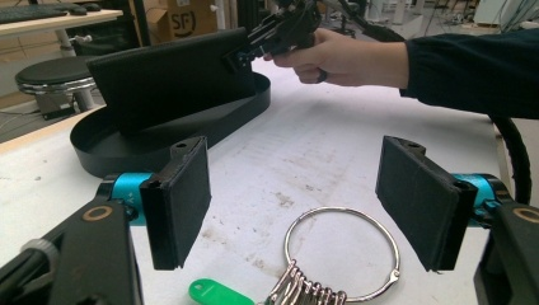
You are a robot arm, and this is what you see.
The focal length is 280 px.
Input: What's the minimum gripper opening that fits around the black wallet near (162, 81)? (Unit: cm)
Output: Best guess: 9.1 centimeters.
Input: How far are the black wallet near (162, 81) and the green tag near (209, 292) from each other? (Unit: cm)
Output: Around 25.3 centimeters.
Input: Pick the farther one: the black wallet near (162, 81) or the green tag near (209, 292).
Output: The black wallet sits farther back.
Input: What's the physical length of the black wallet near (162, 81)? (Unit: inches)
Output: close to 7.1 inches
